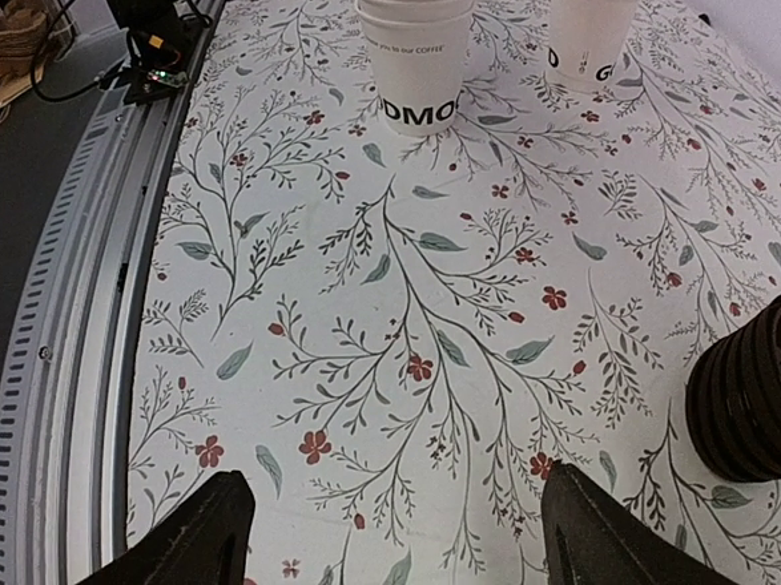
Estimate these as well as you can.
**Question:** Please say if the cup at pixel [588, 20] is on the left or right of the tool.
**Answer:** Right

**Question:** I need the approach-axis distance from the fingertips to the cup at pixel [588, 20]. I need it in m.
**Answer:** 0.312 metres

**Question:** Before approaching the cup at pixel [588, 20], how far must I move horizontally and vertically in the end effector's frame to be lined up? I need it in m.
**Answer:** Right by 0.169 metres / up by 0.136 metres

